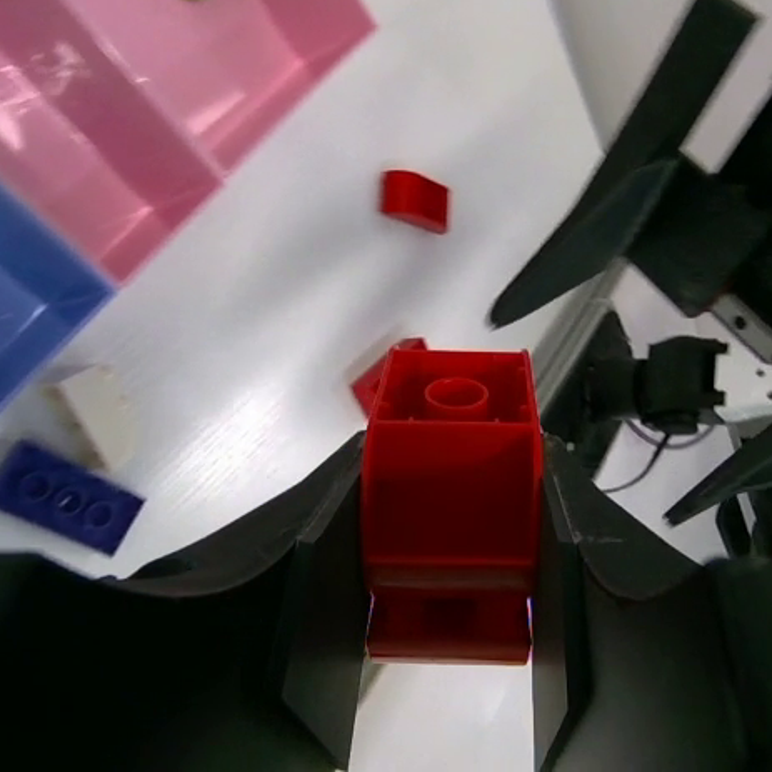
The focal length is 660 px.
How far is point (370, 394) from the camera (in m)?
0.448
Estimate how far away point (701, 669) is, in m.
0.039
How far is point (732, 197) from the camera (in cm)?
22.4
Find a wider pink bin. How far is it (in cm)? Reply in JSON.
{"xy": [112, 95], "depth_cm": 28.4}
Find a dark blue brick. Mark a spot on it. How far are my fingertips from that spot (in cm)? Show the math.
Where the fingertips would meet: at (446, 451), depth: about 14.9 cm
Dark blue brick: at (37, 487), depth: about 29.4 cm
Forward = object depth - fingertip depth = 29.4 - 14.9 = 14.5 cm
Right of the fingertips: about -19.2 cm
Down from the fingertips: about 3.3 cm
Distance = sqrt(forward^2 + right^2 + down^2) = sqrt(14.5^2 + (-19.2)^2 + 3.3^2) = 24.3 cm
